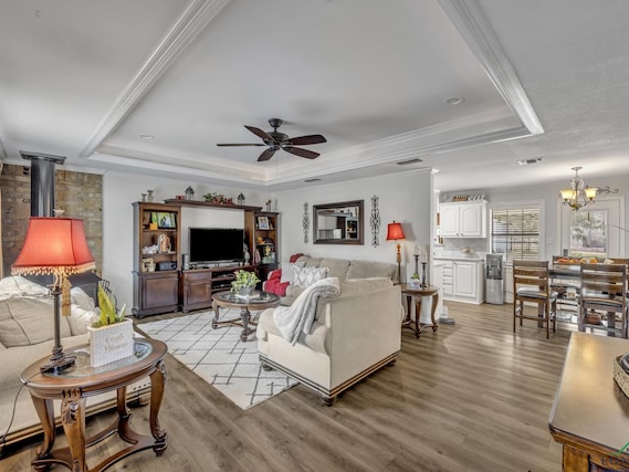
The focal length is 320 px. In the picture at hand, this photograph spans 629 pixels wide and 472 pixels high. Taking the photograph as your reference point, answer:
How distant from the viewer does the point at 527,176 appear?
17.6ft

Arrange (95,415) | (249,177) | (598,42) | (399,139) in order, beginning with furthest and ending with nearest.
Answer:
1. (249,177)
2. (399,139)
3. (95,415)
4. (598,42)

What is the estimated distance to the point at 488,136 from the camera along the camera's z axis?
3.33m

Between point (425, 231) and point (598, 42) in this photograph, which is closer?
point (598, 42)

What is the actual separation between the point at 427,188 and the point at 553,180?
2.94 meters

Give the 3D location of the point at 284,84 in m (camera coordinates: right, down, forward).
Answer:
(-0.26, -1.35, 2.82)

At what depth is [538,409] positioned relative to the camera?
244 cm

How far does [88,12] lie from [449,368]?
399cm

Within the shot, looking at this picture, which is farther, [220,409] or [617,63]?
[220,409]

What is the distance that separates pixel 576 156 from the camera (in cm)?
403

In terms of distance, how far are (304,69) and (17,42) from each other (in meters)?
1.90

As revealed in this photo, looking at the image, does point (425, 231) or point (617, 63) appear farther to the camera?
point (425, 231)

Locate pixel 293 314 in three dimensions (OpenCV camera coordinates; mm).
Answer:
(-175, 671, 2709)

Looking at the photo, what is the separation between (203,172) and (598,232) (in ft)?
23.7

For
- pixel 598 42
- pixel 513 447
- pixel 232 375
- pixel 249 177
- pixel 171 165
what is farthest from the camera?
pixel 249 177

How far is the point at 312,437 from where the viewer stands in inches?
85.7

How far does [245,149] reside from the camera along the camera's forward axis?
4974mm

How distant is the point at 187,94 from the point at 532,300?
5.01 metres

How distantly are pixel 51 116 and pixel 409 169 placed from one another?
4.42 meters

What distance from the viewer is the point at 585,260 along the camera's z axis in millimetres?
5041

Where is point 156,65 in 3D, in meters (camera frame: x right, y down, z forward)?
(-1.12, -1.21, 2.28)

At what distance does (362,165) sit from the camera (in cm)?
470

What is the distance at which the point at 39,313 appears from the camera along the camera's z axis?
223 centimetres
